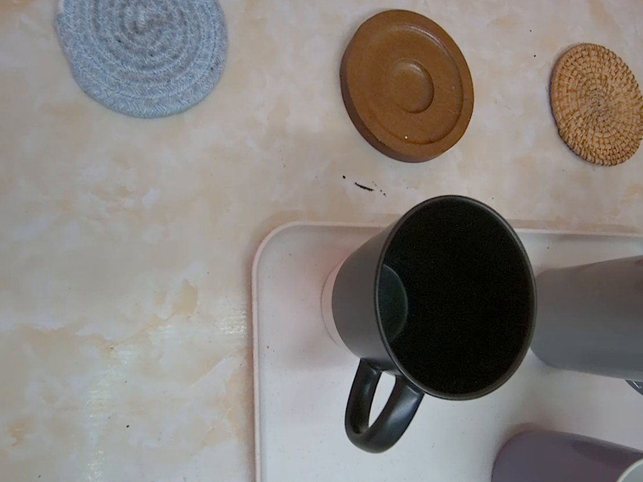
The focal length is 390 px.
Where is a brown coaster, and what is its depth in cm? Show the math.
Position in the image: (407, 86)
Opposite edges: (362, 24), (450, 147)
Size in pixels = sqrt((450 - 362)^2 + (147 - 24)^2) = 151 px
Real size: about 10.8 cm
Depth = focal length * real size / size in pixels = 390 * 10.8 / 151 = 27.9 cm
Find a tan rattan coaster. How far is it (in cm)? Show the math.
Position in the image: (598, 110)
Opposite edges: (579, 45), (615, 164)
Size in pixels = sqrt((615 - 579)^2 + (164 - 45)^2) = 124 px
Real size: about 10.7 cm
Depth = focal length * real size / size in pixels = 390 * 10.7 / 124 = 33.7 cm
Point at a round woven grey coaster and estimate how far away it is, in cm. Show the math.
Position in the image: (140, 24)
Opposite edges: (58, 33), (226, 33)
Size in pixels = 226 - 58 = 168 px
Real size: about 10.3 cm
Depth = focal length * real size / size in pixels = 390 * 10.3 / 168 = 23.9 cm
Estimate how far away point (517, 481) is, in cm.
27.0
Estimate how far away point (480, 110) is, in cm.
32.1
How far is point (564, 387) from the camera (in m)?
0.317
